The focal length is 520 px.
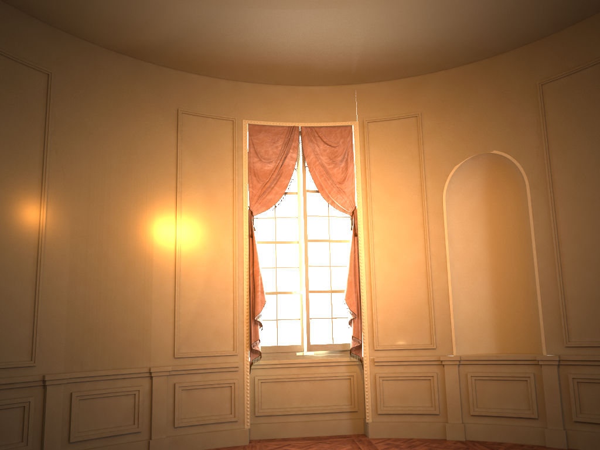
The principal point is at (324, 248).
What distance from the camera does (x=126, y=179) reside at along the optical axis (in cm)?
552

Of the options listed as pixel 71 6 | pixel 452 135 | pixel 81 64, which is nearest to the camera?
pixel 71 6

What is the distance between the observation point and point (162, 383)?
5382mm

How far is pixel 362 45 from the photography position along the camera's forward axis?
5.67 m

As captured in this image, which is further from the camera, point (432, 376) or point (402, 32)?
point (432, 376)

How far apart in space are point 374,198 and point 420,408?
2.48 meters

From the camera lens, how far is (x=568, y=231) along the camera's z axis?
526 cm

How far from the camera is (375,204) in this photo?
20.6 ft

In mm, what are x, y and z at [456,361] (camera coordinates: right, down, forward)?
(1446, 1228, 5684)

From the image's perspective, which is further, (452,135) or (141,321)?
(452,135)

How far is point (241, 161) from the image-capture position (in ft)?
20.4

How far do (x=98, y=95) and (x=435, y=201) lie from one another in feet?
12.7

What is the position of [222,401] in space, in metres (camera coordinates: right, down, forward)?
(-1.11, 1.67, 5.69)

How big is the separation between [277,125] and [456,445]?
4.17 meters

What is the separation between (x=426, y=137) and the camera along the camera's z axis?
623cm

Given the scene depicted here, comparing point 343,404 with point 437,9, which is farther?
point 343,404

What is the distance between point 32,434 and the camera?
454cm

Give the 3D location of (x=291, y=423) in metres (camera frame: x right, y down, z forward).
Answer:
(-0.38, 2.03, 6.02)

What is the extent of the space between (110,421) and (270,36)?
4.21 metres

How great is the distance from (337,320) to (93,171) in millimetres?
3152

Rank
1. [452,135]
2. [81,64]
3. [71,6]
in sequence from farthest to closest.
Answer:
1. [452,135]
2. [81,64]
3. [71,6]

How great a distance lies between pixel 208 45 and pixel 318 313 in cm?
324

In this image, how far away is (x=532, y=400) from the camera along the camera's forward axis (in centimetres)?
530
